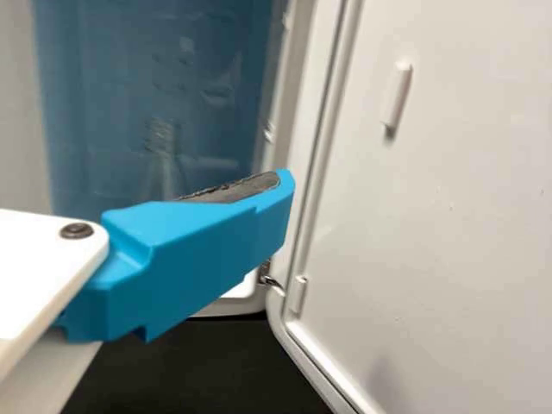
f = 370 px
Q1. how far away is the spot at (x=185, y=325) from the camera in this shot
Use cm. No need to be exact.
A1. Approx. 36 centimeters.

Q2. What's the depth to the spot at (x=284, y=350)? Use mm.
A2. Approx. 352 millimeters.

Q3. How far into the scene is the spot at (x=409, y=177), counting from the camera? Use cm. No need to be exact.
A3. Approx. 22 centimeters.

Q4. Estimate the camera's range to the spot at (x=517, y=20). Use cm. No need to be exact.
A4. Approx. 17 centimeters.

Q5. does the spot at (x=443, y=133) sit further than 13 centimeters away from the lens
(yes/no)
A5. Yes.

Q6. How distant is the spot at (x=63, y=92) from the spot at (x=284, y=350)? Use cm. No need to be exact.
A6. Approx. 34 centimeters.

